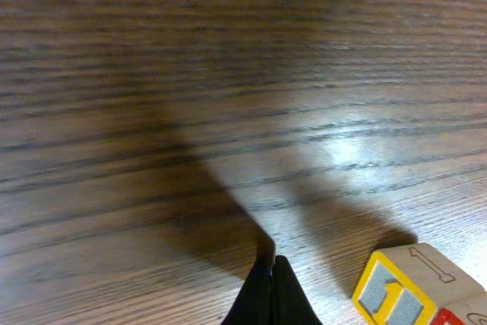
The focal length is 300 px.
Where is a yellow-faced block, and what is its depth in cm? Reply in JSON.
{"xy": [411, 281], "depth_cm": 10.2}
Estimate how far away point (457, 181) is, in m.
0.126
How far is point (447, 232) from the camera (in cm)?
14.1
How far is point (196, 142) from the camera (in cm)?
7.0
